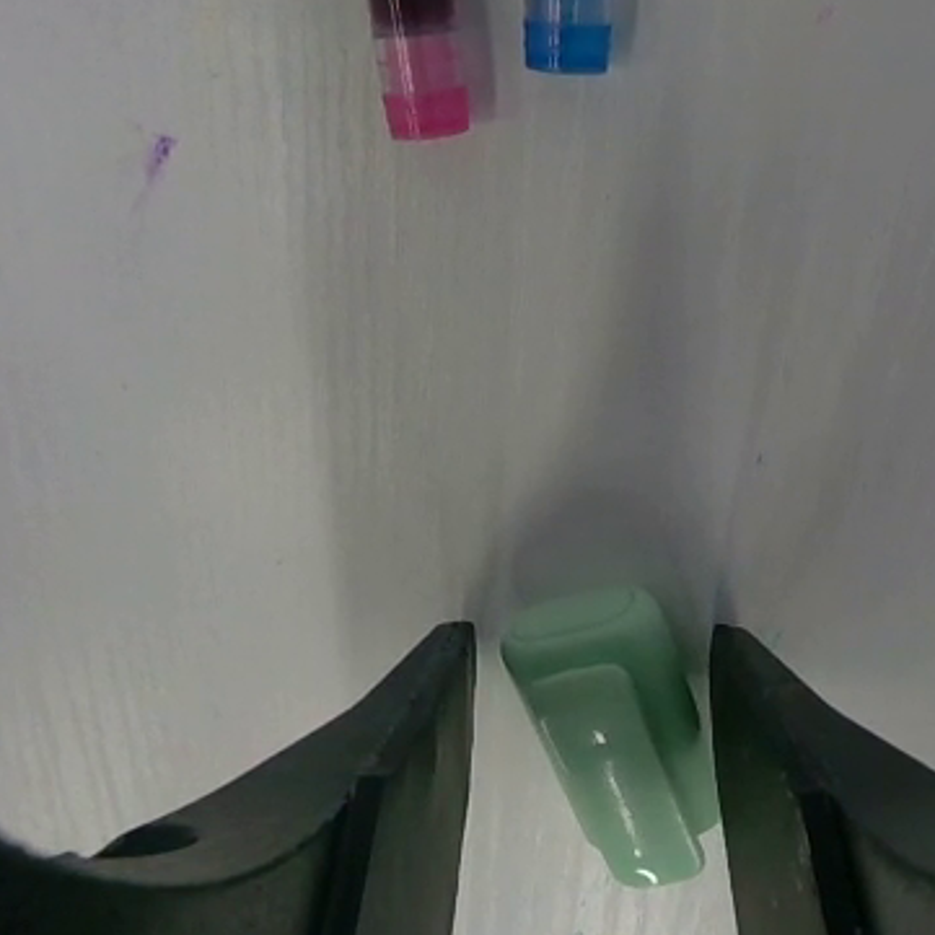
Need to move the gripper toward the pink highlighter at (x=433, y=99) — which way sideways should it go?
Answer:
left
For the green highlighter at (x=597, y=669), the stationary target, which direction must the pink highlighter at (x=433, y=99) be moved horizontally in the image?
Answer:
right
In the image, to move the pink highlighter at (x=433, y=99) to the green highlighter at (x=597, y=669), is the direction down or up?
Answer:
down
Does 1cm of forward motion overshoot the pink highlighter at (x=433, y=99), in terms of where the gripper's fingertips end up? Reply YES or NO.
Answer:
NO
